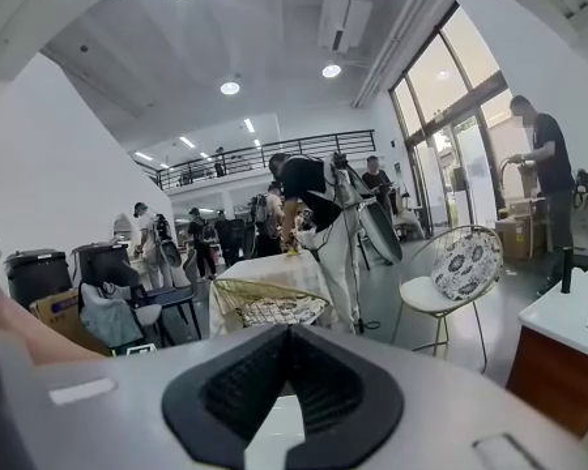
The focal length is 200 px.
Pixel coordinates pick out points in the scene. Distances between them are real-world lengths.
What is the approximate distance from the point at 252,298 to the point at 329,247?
22.17 inches

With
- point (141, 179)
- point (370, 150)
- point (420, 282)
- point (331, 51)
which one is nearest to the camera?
point (420, 282)

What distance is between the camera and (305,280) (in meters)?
1.055

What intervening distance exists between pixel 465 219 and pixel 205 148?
8592mm

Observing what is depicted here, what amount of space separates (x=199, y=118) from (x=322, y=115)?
4.343 meters

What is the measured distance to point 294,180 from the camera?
4.019 feet

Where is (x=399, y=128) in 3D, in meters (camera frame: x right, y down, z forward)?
(2.999, -3.004, 4.772)

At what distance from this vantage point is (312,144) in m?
6.073

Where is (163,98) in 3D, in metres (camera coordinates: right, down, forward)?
(-4.197, -4.376, 4.827)

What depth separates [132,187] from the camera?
2993 mm

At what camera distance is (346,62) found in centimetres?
432.2

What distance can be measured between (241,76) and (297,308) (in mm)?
6565

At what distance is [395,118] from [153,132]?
8298mm

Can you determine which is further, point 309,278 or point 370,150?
point 370,150

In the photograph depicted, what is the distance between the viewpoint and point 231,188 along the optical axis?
19.387 feet

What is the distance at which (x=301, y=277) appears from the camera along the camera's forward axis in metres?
1.055

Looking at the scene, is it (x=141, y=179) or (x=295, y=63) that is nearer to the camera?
(x=141, y=179)

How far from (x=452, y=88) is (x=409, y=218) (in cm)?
313.5

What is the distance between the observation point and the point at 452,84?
2698 mm

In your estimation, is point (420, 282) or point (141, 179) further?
point (141, 179)

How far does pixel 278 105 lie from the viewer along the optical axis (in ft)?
19.868

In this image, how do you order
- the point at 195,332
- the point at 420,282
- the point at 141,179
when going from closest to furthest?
the point at 420,282
the point at 195,332
the point at 141,179

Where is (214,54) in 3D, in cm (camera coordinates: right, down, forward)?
(-207.8, -474.4, 380.1)
